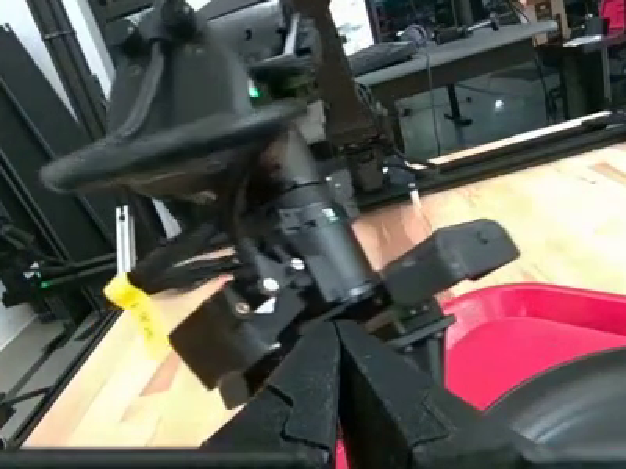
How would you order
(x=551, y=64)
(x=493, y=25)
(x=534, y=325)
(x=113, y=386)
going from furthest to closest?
(x=551, y=64) > (x=493, y=25) > (x=113, y=386) > (x=534, y=325)

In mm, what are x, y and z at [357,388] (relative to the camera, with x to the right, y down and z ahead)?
(7, 25, 82)

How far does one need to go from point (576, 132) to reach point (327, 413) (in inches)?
32.69

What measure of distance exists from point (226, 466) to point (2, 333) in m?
3.38

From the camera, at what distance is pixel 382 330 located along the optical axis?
0.764 ft

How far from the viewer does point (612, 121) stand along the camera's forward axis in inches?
29.85

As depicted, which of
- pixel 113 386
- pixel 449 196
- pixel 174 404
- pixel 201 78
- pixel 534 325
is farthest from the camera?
pixel 449 196

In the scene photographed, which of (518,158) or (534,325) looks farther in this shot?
(518,158)

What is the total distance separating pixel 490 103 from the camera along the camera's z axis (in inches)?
128.39

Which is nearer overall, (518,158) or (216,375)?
(216,375)

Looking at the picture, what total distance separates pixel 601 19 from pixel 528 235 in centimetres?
226.6

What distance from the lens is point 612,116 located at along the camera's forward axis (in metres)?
0.78

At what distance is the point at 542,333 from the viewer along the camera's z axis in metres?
0.38

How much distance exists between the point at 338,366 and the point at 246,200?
16.2 cm

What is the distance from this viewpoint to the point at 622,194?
0.57 m

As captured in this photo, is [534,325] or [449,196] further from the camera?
[449,196]

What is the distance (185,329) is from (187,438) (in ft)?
0.69

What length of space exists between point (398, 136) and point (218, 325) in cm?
98.1

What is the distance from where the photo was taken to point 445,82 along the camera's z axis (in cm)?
108.8

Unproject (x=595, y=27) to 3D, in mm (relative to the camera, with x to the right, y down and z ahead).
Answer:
(1248, -918, 2323)

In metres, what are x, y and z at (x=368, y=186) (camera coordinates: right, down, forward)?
(0.082, -0.070, 0.764)

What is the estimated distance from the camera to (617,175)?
2.030 ft

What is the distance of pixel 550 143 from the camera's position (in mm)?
779
